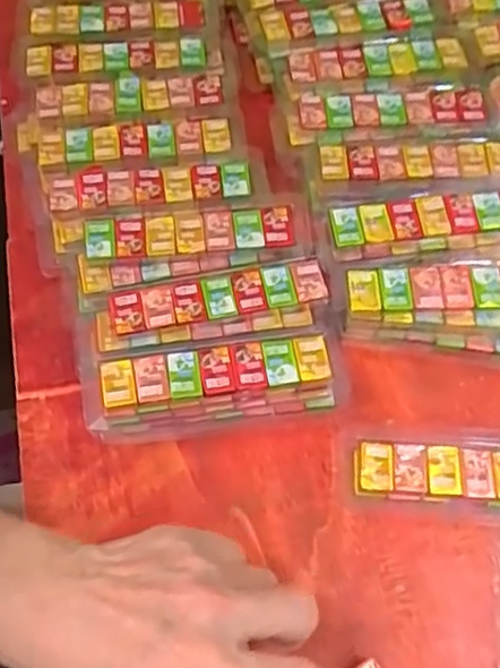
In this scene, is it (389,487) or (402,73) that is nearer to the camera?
(389,487)

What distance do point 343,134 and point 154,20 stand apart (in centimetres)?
16.3

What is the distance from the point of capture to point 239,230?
0.403m

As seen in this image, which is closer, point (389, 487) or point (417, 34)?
point (389, 487)

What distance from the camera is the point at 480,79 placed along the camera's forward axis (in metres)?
0.483

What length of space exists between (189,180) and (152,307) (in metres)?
0.091

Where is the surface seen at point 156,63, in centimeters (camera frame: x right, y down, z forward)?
(-6.4, -18.1, 47.0)

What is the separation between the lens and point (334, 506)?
0.361 meters

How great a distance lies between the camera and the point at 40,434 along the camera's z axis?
37.3cm

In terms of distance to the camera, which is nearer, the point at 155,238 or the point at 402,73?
the point at 155,238

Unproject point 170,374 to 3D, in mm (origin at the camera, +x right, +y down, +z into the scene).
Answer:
(-42, 22, 357)

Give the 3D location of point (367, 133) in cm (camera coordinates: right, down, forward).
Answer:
(7.5, -12.9, 45.8)

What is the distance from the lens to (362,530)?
0.355 meters

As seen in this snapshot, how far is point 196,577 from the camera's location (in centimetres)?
27.2

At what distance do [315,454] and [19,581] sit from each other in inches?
6.68

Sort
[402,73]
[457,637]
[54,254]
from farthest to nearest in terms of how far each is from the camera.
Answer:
[402,73]
[54,254]
[457,637]

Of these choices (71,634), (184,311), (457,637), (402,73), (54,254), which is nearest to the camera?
(71,634)

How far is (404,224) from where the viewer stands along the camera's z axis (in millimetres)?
413

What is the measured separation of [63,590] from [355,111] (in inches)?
13.42

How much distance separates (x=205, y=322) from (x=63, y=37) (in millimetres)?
254

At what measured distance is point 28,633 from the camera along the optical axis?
10.16 inches

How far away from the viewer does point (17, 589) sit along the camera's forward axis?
0.266 m

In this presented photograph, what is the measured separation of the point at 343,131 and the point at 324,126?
1.3 cm
